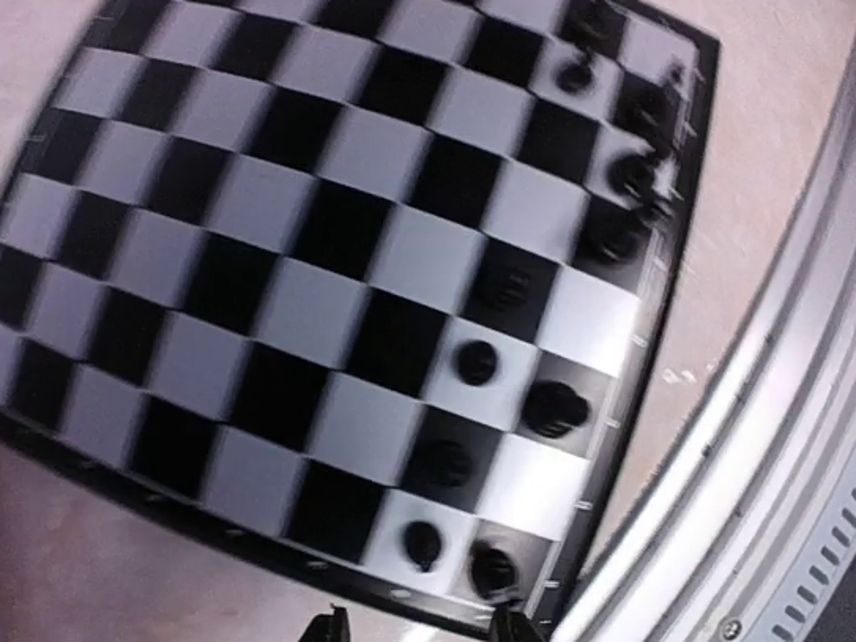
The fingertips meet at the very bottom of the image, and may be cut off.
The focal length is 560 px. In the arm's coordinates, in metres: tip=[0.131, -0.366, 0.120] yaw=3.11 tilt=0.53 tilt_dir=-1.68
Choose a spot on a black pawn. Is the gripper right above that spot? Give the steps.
Black pawn: at (421, 540)
Spot straight below the gripper: (405, 526)
Error right in the picture ≈ 0.006 m
Error up in the picture ≈ -0.005 m
Picture right, in the arm's axes = (cos(yaw), sin(yaw)) = (cos(3.11), sin(3.11)) = (-1.000, 0.032)
Picture up, in the arm's axes = (-sin(yaw), cos(yaw)) = (-0.032, -1.000)
Move = error right × picture right + error up × picture up = 0.006 × (-1.000, 0.032) + (-0.005) × (-0.032, -1.000) = (-0.006, 0.005) m
Goal = tip + move = (0.131, -0.366) + (-0.006, 0.005) = (0.125, -0.361) m
Distance to move = √((-0.006)² + 0.005²) = 0.008 m
Lined up (within 0.02 m)? 0.008 < 0.02, so yes
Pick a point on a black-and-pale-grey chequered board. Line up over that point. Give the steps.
Black-and-pale-grey chequered board: at (275, 179)
Spot straight below the gripper: (405, 526)
Error right in the picture ≈ -0.045 m
Error up in the picture ≈ 0.126 m
Picture right, in the arm's axes = (cos(yaw), sin(yaw)) = (cos(3.11), sin(3.11)) = (-1.000, 0.032)
Picture up, in the arm's axes = (-sin(yaw), cos(yaw)) = (-0.032, -1.000)
Move = error right × picture right + error up × picture up = -0.045 × (-1.000, 0.032) + 0.126 × (-0.032, -1.000) = (0.041, -0.127) m
Goal = tip + move = (0.131, -0.366) + (0.041, -0.127) = (0.172, -0.493) m
Distance to move = √(0.041² + (-0.127)²) = 0.133 m
Lined up before the move (within 0.02 m)? 0.133 ≥ 0.02, so no
